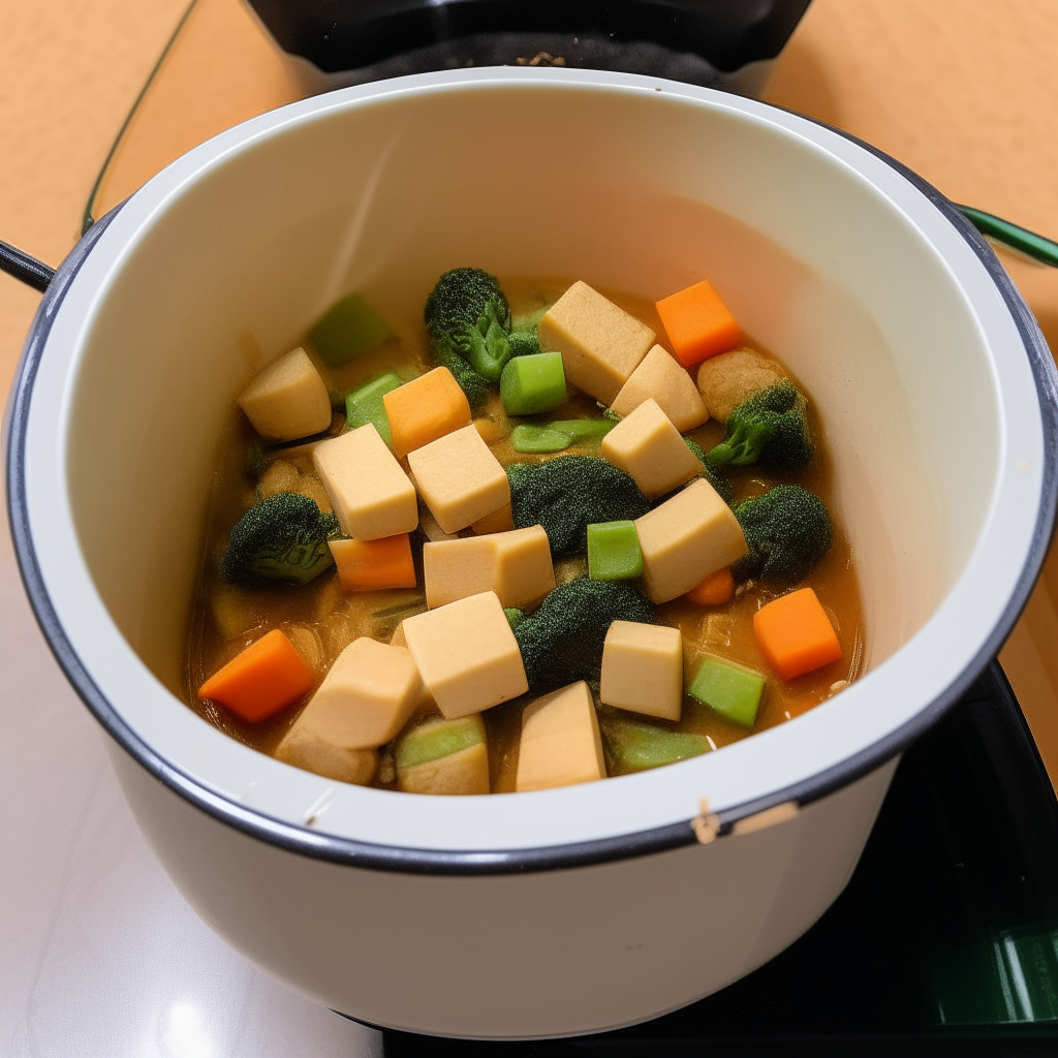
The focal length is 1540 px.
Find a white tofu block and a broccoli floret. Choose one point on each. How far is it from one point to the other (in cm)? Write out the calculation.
White tofu block: at (363, 697), depth ≈ 33.8 cm
Broccoli floret: at (571, 498), depth ≈ 37.8 cm
Difference in the image plane ≈ 6.5 cm
Depth difference = 37.8 − 33.8 = 4.0 cm
Straight-line distance = √(difference in the image plane² + depth difference²) = √(6.5² + 4.0²) = 7.6 cm
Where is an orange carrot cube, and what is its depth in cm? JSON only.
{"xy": [260, 678], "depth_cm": 35.9}
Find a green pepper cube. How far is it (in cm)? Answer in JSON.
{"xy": [648, 746], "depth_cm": 35.0}
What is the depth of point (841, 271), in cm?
38.5
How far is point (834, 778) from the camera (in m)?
0.273
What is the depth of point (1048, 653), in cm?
41.3
